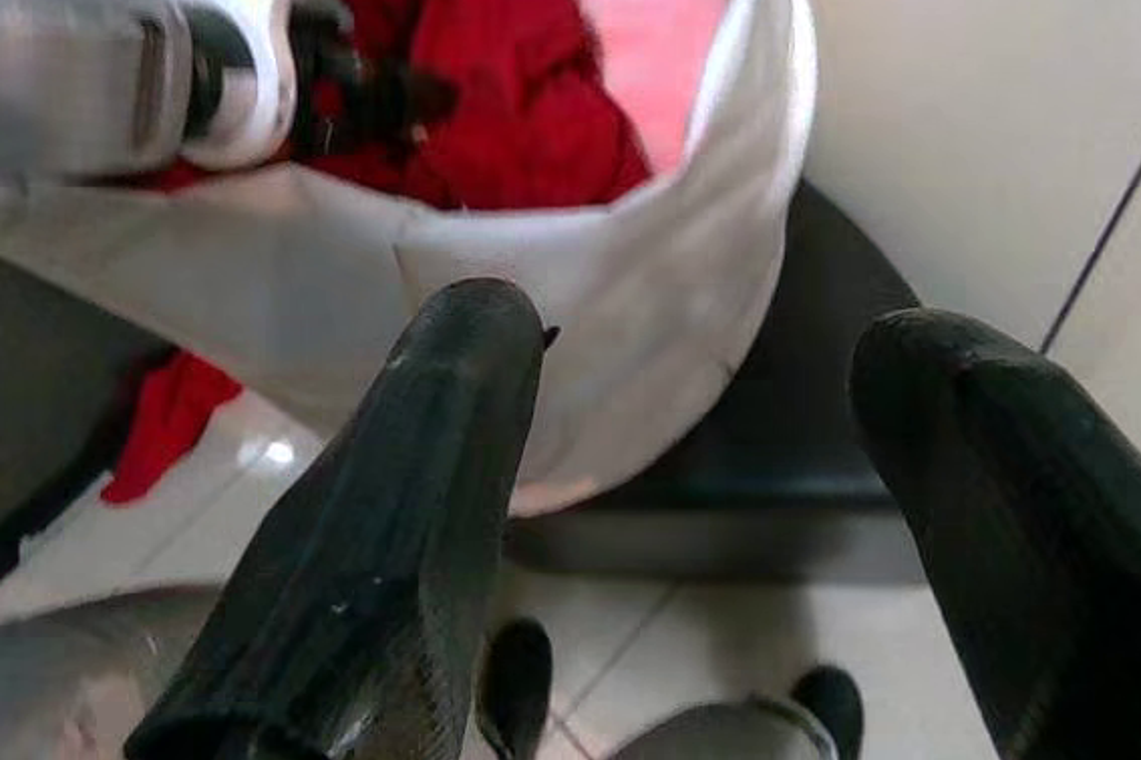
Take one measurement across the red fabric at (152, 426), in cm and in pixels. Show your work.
Physical size ≈ 6.7 cm
Opposite edges: (135, 412), (185, 453)
Size in the image = √((185 − 135)² + (453 − 412)²) = 65 px
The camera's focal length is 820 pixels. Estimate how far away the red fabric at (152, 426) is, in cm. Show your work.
Distance from the camera = focal length × physical size ÷ size in the image = 820 × 6.7 ÷ 65 = 84.5 cm
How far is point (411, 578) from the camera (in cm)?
5.6
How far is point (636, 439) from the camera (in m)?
0.40
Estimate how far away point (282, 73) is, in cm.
25.5
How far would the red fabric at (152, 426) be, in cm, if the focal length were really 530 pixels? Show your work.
Distance from the camera = focal length × physical size ÷ size in the image = 530 × 6.7 ÷ 65 = 54.6 cm
